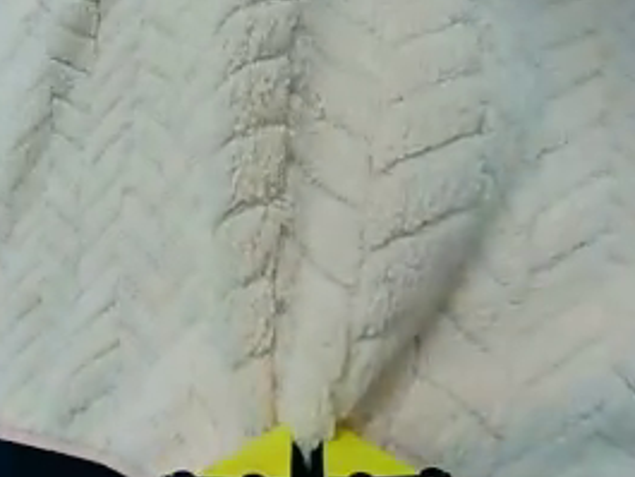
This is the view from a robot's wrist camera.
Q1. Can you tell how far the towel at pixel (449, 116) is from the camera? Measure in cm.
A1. Maybe 14 cm.

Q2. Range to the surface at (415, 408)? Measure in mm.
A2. Roughly 132 mm from the viewpoint.

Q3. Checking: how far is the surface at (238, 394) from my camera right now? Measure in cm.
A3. Estimated at 14 cm.

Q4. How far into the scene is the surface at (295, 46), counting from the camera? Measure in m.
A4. 0.15 m.

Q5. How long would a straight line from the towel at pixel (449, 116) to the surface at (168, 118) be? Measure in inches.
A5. Roughly 4 in in a straight line.

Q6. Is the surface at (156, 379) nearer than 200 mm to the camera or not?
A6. yes

